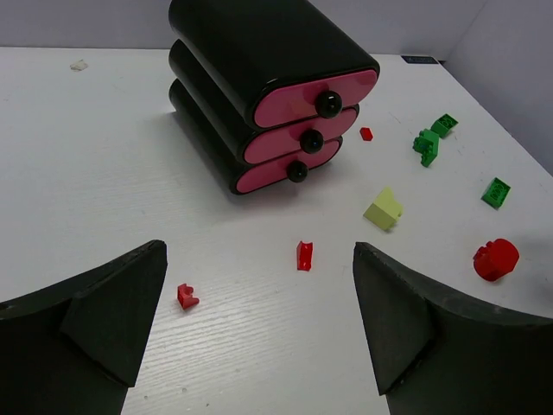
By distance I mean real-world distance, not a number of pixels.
the spot at pixel (77, 178) distance from the spot at pixel (340, 246) = 35.2cm
the spot at pixel (179, 264) z-depth = 39.2cm
the spot at pixel (340, 246) camera range = 45.8cm
distance from camera to the spot at pixel (347, 361) = 37.2cm
the spot at pixel (244, 14) distance from viewpoint = 38.6cm
